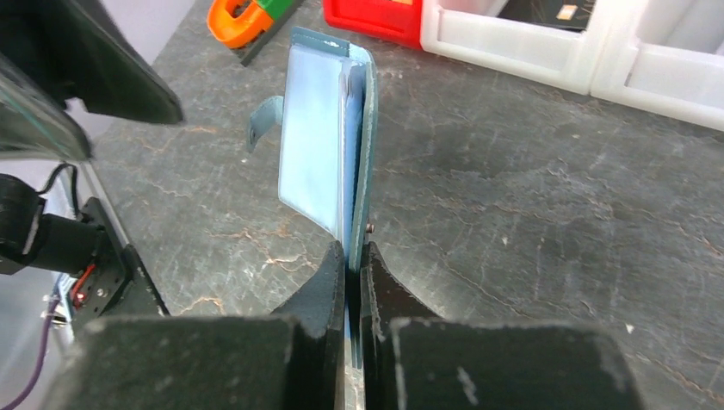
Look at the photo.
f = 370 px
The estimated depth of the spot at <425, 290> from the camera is 0.24 m.
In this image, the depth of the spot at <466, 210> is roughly 0.24 m.
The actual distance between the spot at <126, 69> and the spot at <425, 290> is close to 0.20 m.
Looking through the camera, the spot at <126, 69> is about 0.17 m away.
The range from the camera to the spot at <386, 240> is 0.26 m.
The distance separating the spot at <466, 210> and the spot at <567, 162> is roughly 0.06 m.
